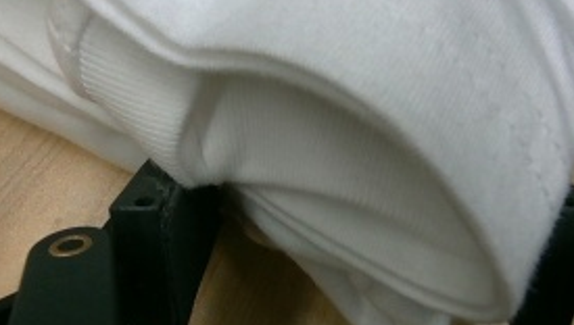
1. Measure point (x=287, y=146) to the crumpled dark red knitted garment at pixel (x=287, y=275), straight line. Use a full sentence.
I can't see the crumpled dark red knitted garment here.
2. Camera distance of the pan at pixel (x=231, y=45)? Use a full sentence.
I can't answer that: there isn't a pan in the photo.
3. The garment at pixel (x=326, y=67) is how far from the camera? Use a full sentence.
The garment at pixel (x=326, y=67) sits 5.4 cm from the camera.
